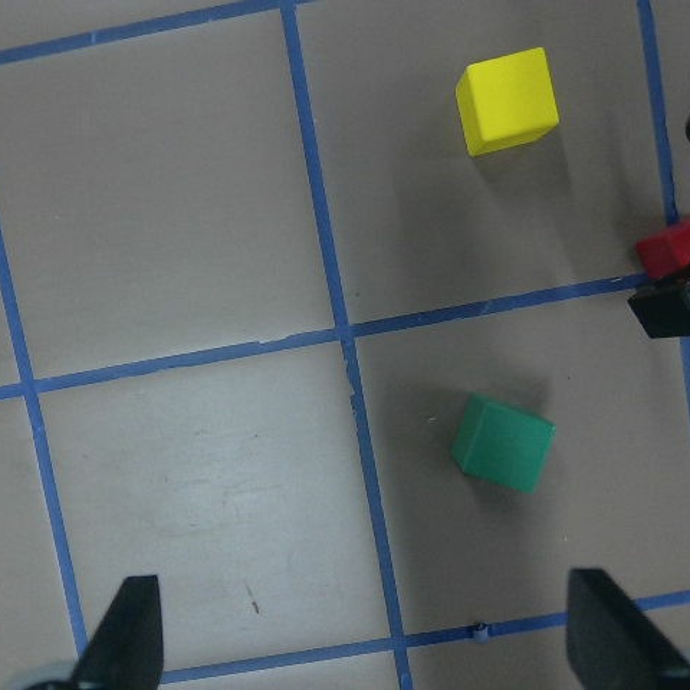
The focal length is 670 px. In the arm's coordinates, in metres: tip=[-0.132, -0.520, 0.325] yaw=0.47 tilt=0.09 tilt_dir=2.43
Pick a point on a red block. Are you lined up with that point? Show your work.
Red block: at (666, 252)
Spot straight below the gripper: (343, 410)
Offset right in the image ≈ 0.210 m
Offset up in the image ≈ 0.105 m
Image right, in the arm's axes = (cos(yaw), sin(yaw)) = (cos(0.47), sin(0.47)) = (0.892, 0.453)
Image up, in the arm's axes = (-sin(yaw), cos(yaw)) = (-0.453, 0.892)
Move = offset right × image right + offset up × image up = 0.210 × (0.892, 0.453) + 0.105 × (-0.453, 0.892) = (0.140, 0.189) m
Goal = tip + move = (-0.132, -0.520) + (0.140, 0.189) = (0.008, -0.331) m
Length of the move = √(0.140² + 0.189²) = 0.235 m
Lined up (within 0.02 m)? 0.235 ≥ 0.02, so no
